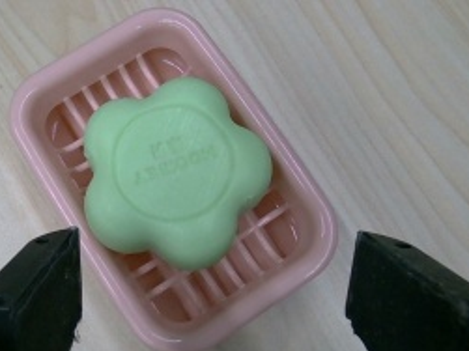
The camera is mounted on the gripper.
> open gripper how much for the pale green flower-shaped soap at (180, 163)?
Something like 6.2 centimeters.
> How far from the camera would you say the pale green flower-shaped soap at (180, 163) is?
Maybe 12.9 centimeters.
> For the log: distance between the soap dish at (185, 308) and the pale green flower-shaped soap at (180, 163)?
5.9 centimeters or so.
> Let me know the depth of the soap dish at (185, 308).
Looks like 15.7 centimeters.
